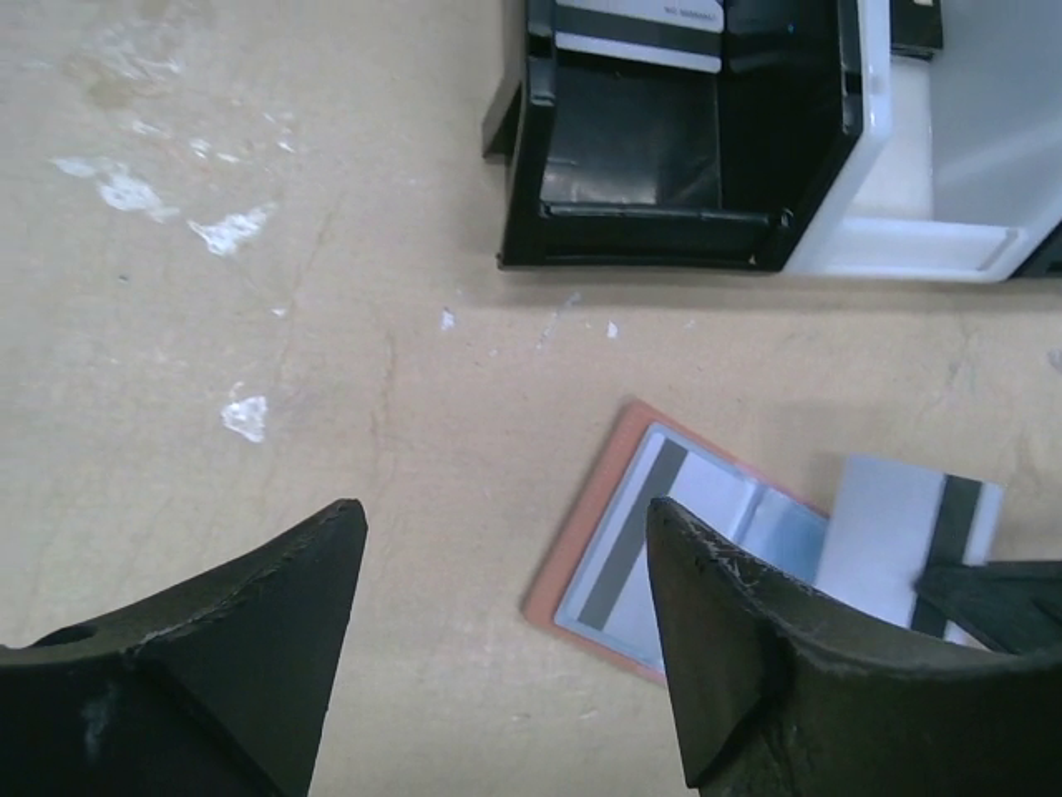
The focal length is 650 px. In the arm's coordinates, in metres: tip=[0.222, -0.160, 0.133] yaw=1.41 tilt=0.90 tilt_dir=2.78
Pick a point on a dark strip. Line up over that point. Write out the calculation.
Dark strip: pixel (624, 552)
Going straight down, the gripper lands at: (447, 477)
Error right in the image ≈ 0.074 m
Error up in the image ≈ -0.033 m
Image right, in the arm's axes = (cos(yaw), sin(yaw)) = (cos(1.41), sin(1.41)) = (0.160, 0.987)
Image up, in the arm's axes = (-sin(yaw), cos(yaw)) = (-0.987, 0.160)
Move = error right · image right + error up · image up = 0.074 · (0.160, 0.987) + (-0.033) · (-0.987, 0.160) = (0.044, 0.068) m
Goal = tip + move = (0.222, -0.160) + (0.044, 0.068) = (0.266, -0.092) m
Length of the move = √(0.044² + 0.068²) = 0.081 m
Lined up to begin with (within 0.02 m)? 0.081 ≥ 0.02, so no
